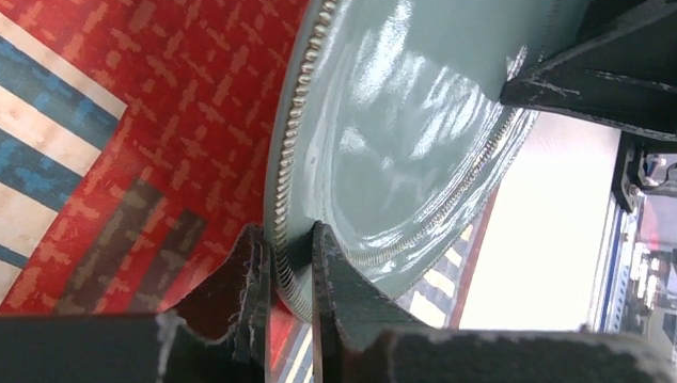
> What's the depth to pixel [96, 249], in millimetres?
137 millimetres
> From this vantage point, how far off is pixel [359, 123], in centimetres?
16.6 centimetres
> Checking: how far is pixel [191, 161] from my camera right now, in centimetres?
15.8 centimetres
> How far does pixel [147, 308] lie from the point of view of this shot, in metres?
0.149 metres
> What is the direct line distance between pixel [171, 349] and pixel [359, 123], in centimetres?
14.0 centimetres
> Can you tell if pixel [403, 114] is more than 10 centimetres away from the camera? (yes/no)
yes
